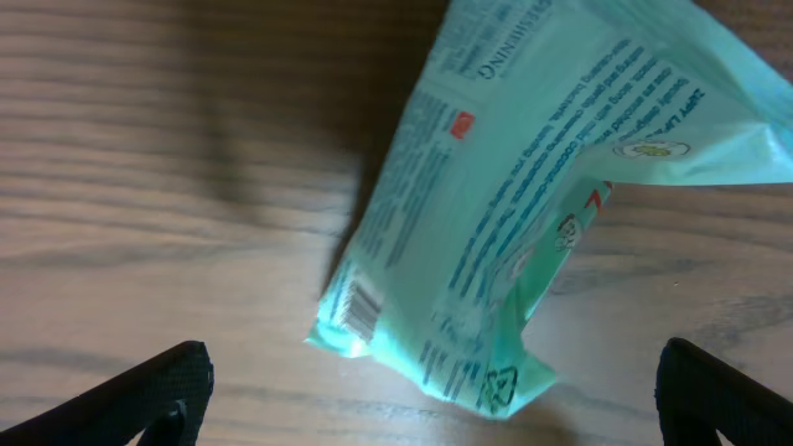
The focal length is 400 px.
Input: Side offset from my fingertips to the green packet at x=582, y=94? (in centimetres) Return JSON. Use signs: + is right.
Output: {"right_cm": 3.5}
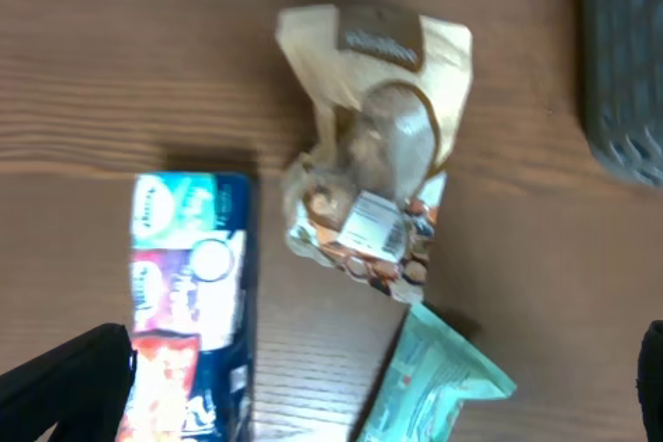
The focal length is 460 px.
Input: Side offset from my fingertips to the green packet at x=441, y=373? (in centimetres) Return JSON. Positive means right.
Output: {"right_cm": 6.1}
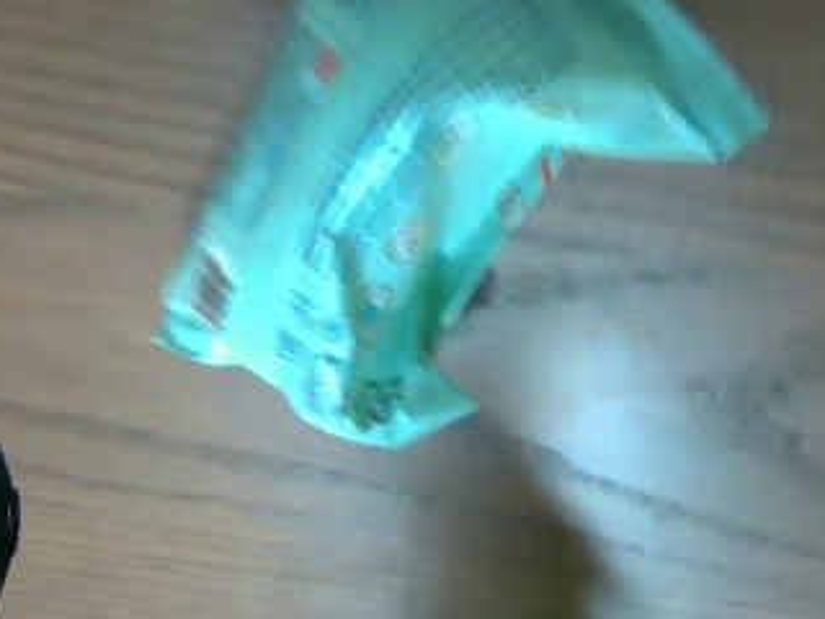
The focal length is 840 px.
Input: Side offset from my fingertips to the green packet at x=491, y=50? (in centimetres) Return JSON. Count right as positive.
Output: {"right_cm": 1.5}
